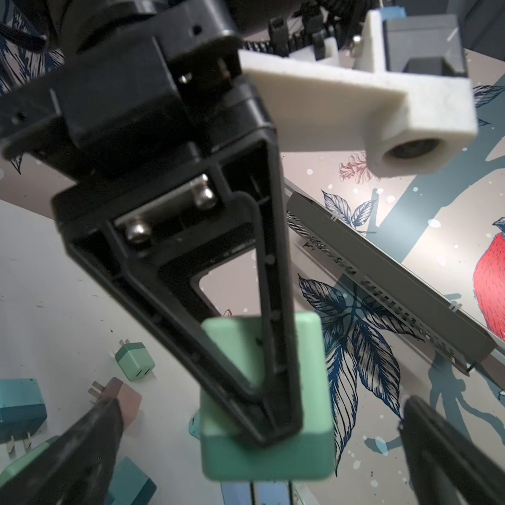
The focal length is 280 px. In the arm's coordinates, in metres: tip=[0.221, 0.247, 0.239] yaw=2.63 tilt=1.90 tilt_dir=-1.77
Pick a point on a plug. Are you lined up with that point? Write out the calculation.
Plug: pixel (268, 461)
Spot straight below the gripper: (258, 410)
Error right in the image ≈ 0.007 m
Error up in the image ≈ -0.011 m
Image right, in the arm's axes = (cos(yaw), sin(yaw)) = (cos(2.63), sin(2.63)) = (-0.872, 0.490)
Image up, in the arm's axes = (-sin(yaw), cos(yaw)) = (-0.490, -0.872)
Move = error right · image right + error up · image up = 0.007 · (-0.872, 0.490) + (-0.011) · (-0.490, -0.872) = (-0.001, 0.013) m
Goal = tip + move = (0.221, 0.247) + (-0.001, 0.013) = (0.220, 0.260) m
Distance to move = √((-0.001)² + 0.013²) = 0.013 m
Lined up (within 0.02 m)? 0.013 < 0.02, so yes
